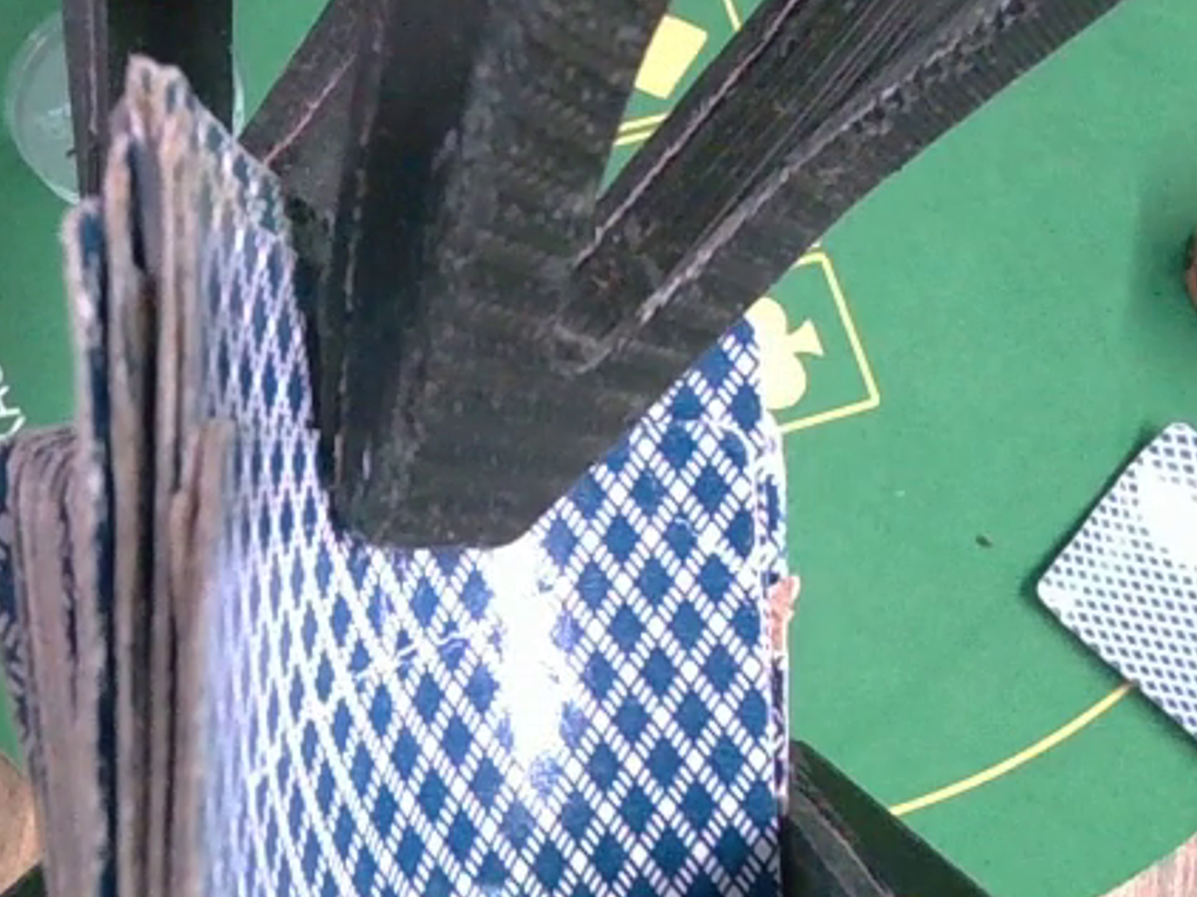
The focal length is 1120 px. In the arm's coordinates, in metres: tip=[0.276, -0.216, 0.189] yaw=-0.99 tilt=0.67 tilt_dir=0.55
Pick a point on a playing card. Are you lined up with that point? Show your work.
Playing card: pixel (1192, 580)
Where the gripper would land if lowered straight down: (489, 809)
Offset right in the image ≈ 0.183 m
Offset up in the image ≈ 0.032 m
Image right, in the arm's axes = (cos(yaw), sin(yaw)) = (cos(-0.99), sin(-0.99)) = (0.549, -0.836)
Image up, in the arm's axes = (-sin(yaw), cos(yaw)) = (0.836, 0.549)
Move = offset right × image right + offset up × image up = 0.183 × (0.549, -0.836) + 0.032 × (0.836, 0.549) = (0.127, -0.135) m
Target = tip + move = (0.276, -0.216) + (0.127, -0.135) = (0.403, -0.351) m
Distance to move = √(0.127² + (-0.135)²) = 0.185 m
Lined up (within 0.02 m)? 0.185 ≥ 0.02, so no
